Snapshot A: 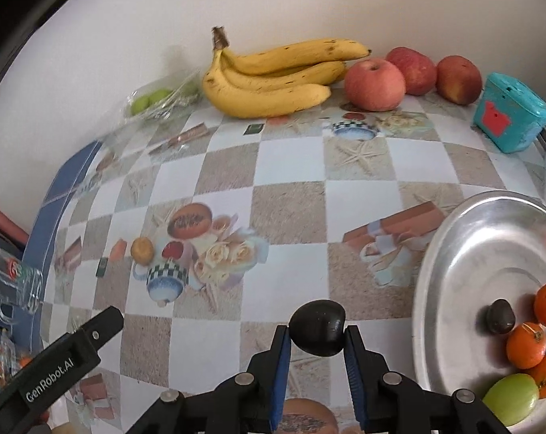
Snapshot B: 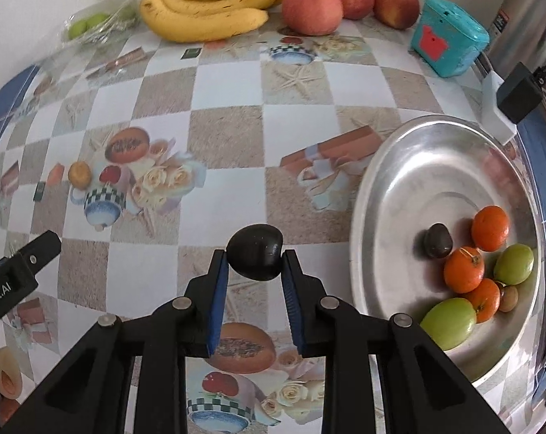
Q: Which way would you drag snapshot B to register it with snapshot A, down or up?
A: down
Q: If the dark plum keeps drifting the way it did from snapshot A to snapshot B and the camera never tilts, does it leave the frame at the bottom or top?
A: top
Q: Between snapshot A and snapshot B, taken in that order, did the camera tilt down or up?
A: down
